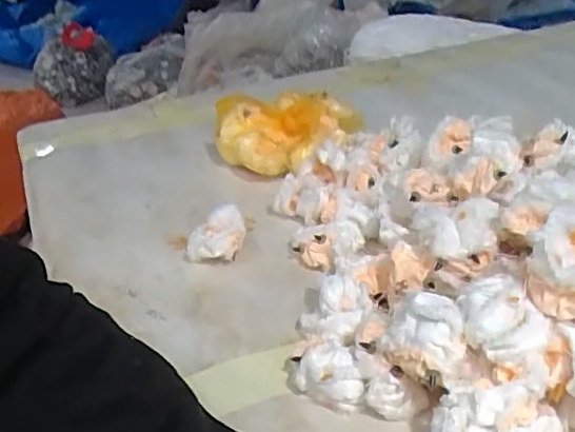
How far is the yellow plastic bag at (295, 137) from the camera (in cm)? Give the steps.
Edges: (215, 126), (362, 126)
Real span ~ 16.3 cm
Span in pixels = 362 - 215 = 147 px
Focal length ~ 590 px
Distance from the camera = focal length * real span / span in pixels = 590 * 16.3 / 147 = 65.4 cm
